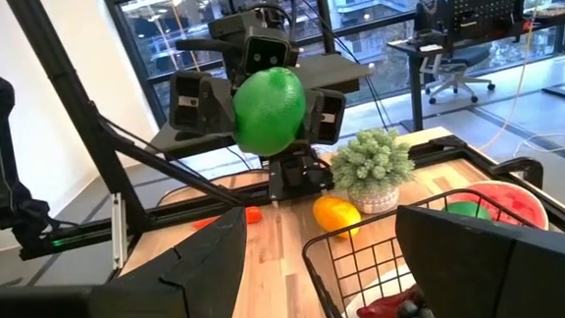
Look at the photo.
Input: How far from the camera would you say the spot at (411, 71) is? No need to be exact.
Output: ~2.74m
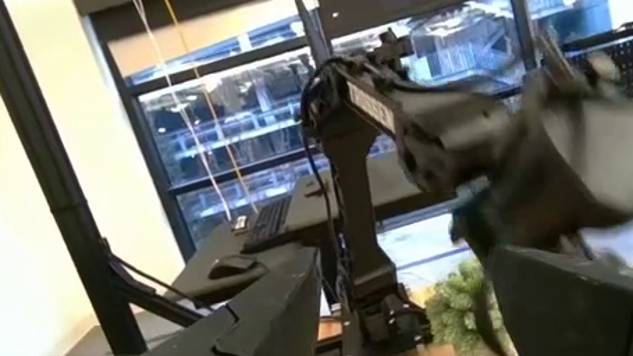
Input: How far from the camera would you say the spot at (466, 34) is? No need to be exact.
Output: ~3.47m
